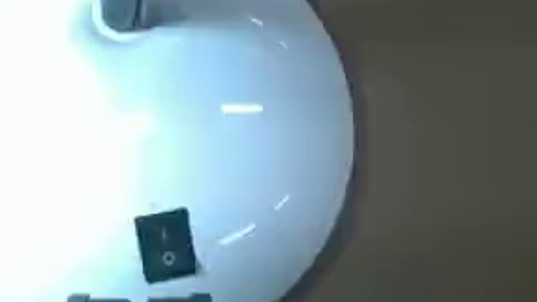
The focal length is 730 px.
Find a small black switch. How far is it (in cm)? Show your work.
Location: (166, 244)
Opposite edges: (160, 213), (171, 278)
Span in the image = sqrt((171 - 160)^2 + (278 - 213)^2) = 66 px
Actual span ≈ 1.9 cm
Distance from the camera = focal length * actual span / span in the image = 730 * 1.9 / 66 = 21.0 cm
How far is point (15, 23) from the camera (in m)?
0.230
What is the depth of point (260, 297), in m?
0.228
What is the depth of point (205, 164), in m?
0.226
